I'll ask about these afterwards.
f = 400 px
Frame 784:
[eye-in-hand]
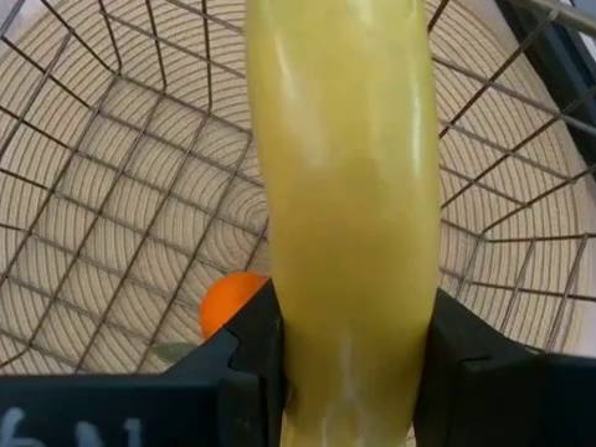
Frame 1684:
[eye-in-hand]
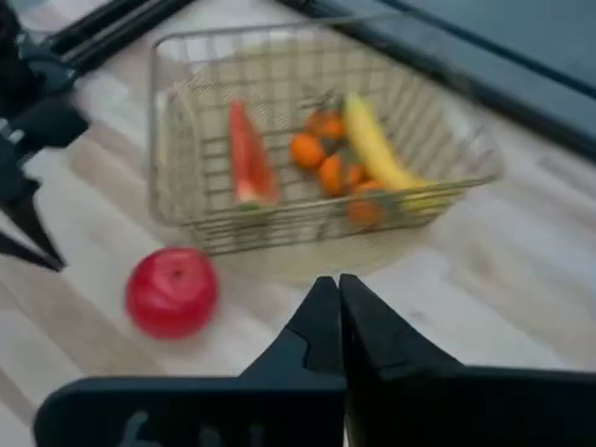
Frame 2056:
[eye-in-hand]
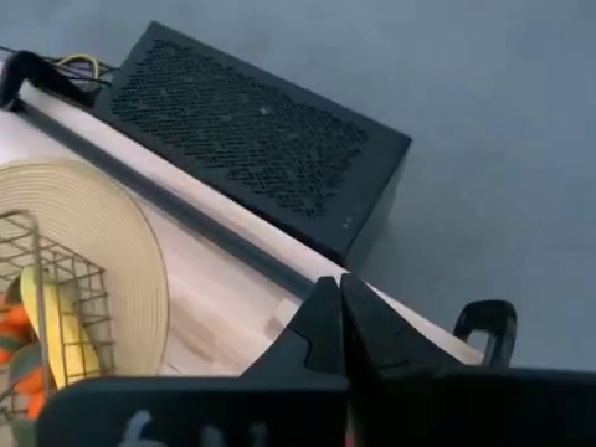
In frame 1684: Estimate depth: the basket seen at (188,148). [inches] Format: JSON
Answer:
{"answer_in": 18.8}
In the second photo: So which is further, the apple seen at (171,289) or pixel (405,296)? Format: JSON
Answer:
{"answer": "pixel (405,296)"}
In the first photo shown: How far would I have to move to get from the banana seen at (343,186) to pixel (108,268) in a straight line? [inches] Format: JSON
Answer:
{"answer_in": 7.2}
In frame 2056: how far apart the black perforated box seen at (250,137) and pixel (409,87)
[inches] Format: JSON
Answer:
{"answer_in": 30.2}
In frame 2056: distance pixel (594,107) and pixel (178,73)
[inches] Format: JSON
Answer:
{"answer_in": 46.4}
